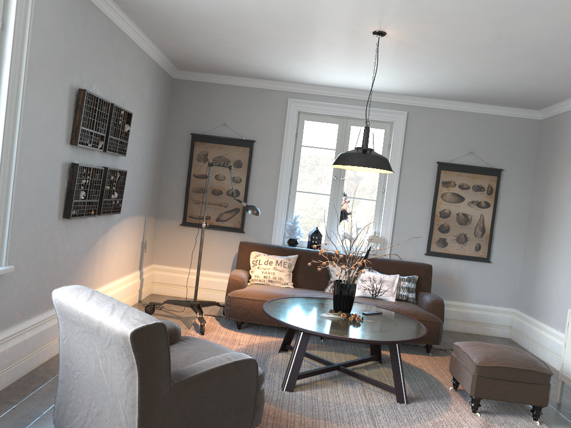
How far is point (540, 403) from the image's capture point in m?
3.40

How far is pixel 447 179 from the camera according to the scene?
19.4 feet

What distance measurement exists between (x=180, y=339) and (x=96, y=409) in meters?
0.75

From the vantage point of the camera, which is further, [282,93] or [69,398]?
[282,93]

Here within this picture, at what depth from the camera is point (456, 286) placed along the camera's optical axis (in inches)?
236

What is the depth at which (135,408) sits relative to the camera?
6.77ft

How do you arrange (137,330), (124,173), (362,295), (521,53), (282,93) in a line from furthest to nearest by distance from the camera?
(282,93)
(362,295)
(124,173)
(521,53)
(137,330)

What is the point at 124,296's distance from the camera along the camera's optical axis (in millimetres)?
5070

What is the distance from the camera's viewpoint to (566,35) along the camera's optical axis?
3.49 meters

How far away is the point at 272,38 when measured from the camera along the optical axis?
4330mm

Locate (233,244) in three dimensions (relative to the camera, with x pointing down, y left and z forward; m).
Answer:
(0.41, 0.64, 6.07)

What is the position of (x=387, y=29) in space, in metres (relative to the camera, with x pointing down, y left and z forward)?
(-1.39, -0.78, 3.78)

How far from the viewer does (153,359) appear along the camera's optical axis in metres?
2.07

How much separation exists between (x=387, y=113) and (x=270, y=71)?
4.96ft

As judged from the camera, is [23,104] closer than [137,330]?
No

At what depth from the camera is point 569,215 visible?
505 cm

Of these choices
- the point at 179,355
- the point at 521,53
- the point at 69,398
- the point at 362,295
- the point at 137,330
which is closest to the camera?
the point at 137,330

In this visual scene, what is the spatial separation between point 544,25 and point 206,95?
151 inches

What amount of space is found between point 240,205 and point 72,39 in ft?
9.68

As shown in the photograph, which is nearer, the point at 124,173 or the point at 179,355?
the point at 179,355

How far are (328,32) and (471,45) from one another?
3.71 ft

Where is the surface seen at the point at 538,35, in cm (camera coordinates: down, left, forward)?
(-126, -181, 354)

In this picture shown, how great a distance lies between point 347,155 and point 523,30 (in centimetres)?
150
